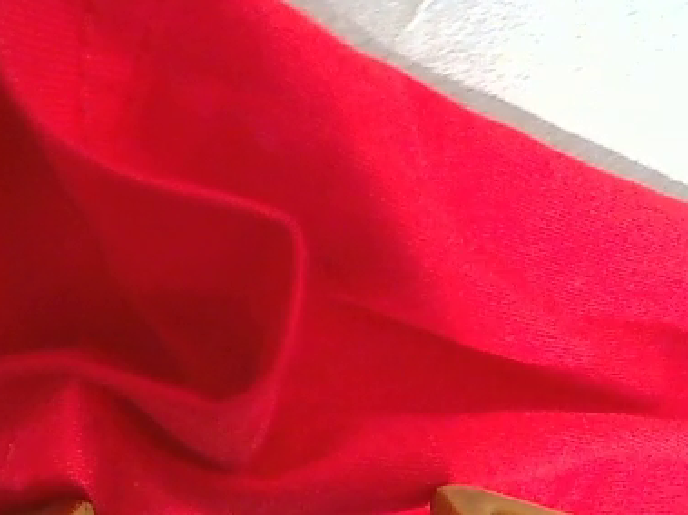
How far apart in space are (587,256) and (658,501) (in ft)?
0.242

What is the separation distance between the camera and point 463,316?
0.107 metres

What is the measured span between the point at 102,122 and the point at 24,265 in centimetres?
1.7

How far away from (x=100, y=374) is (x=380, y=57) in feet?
0.173

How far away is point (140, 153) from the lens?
75mm

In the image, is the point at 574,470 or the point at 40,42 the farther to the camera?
the point at 574,470

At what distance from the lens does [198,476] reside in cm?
8.6

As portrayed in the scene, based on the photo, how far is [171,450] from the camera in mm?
85

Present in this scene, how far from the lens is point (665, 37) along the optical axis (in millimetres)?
130

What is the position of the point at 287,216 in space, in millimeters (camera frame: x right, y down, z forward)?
(-7, -5, 86)

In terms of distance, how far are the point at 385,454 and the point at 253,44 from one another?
57 millimetres

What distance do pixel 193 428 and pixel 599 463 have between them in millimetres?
92

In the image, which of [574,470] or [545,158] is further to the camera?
[574,470]

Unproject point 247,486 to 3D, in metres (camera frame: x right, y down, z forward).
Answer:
(-0.012, 0.029, 0.089)

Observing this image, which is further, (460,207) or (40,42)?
(460,207)

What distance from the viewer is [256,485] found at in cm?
8.9

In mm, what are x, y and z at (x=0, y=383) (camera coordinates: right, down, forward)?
(-36, 13, 70)

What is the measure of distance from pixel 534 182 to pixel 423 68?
2.9 cm

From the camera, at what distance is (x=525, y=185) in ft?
0.374

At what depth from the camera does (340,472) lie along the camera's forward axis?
95 mm

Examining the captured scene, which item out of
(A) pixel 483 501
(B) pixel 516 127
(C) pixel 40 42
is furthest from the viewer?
(B) pixel 516 127

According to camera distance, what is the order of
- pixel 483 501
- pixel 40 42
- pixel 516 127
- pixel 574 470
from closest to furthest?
pixel 40 42, pixel 483 501, pixel 516 127, pixel 574 470

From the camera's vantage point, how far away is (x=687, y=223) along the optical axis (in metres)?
0.147
